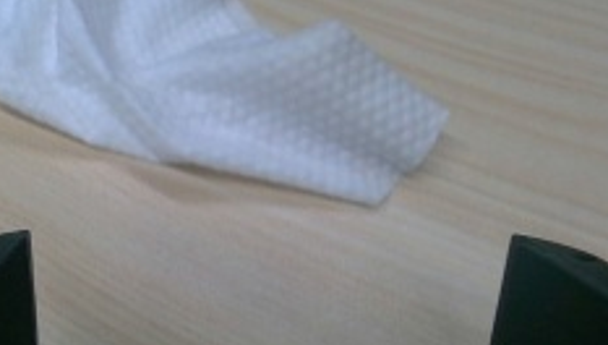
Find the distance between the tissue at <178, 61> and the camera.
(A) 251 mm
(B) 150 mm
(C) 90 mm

(B) 150 mm

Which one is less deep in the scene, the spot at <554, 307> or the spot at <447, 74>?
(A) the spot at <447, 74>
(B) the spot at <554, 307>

(B) the spot at <554, 307>

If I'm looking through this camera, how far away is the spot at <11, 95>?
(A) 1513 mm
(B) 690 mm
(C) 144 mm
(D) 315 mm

(C) 144 mm

